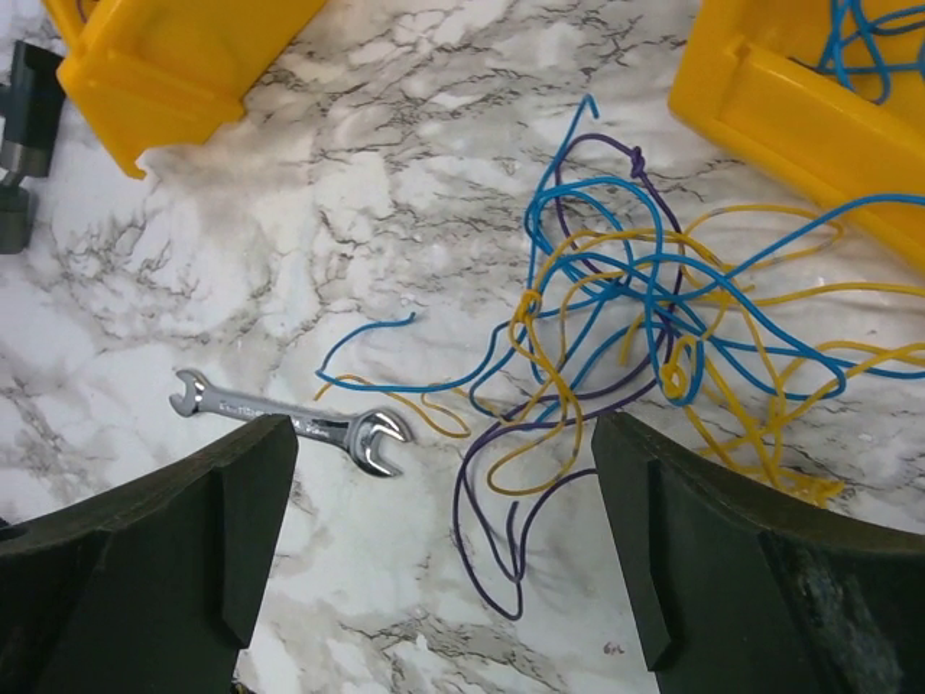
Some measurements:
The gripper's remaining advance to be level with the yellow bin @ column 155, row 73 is 0.15 metres.
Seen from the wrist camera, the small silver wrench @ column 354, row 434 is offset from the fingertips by 0.04 metres to the left.
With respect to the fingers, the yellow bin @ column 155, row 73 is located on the left.
